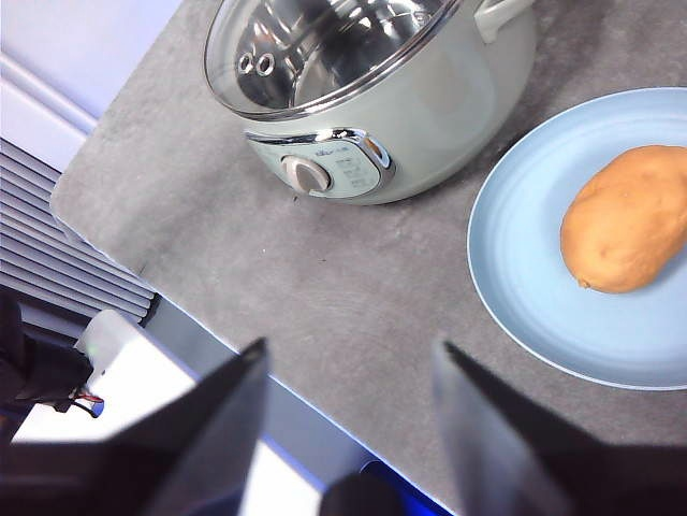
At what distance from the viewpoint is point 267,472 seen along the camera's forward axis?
0.37m

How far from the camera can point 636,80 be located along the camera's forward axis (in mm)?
356

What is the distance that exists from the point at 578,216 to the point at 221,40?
1.046 feet

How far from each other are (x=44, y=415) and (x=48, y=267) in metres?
1.04

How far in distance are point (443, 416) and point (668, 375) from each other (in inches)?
7.99

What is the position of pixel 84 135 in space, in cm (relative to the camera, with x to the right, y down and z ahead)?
(-73.7, -33.1, 133.9)

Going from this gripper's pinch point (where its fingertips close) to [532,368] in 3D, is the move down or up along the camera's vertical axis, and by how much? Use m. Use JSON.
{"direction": "down", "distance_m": 0.045}

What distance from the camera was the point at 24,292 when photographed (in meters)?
1.36

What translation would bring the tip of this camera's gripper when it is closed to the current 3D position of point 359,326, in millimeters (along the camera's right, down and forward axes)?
(6, 30, 251)

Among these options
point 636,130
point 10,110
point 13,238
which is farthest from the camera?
point 13,238

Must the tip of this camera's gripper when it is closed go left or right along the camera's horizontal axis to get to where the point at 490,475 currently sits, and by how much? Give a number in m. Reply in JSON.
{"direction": "right", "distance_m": 0.026}

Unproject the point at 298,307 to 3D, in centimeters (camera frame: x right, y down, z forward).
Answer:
(-4.6, 4.5, 42.2)

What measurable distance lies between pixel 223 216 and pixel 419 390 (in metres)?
0.29

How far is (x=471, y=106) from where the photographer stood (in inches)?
13.17

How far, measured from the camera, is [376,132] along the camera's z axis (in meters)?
0.32

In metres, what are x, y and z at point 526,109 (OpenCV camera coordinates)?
(0.141, -0.119, 0.392)

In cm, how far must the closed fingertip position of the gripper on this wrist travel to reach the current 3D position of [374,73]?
20.9

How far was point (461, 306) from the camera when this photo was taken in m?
0.35

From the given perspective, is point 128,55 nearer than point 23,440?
No

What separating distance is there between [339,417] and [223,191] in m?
0.30

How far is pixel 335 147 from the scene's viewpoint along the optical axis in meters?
0.33

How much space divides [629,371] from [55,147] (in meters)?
1.47

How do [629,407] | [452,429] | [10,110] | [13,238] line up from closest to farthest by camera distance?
[452,429], [629,407], [10,110], [13,238]

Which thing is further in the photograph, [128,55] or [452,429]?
[128,55]

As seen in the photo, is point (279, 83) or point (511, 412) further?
point (279, 83)

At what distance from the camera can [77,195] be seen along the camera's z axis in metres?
0.70

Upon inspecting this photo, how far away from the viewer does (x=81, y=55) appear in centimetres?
121.6
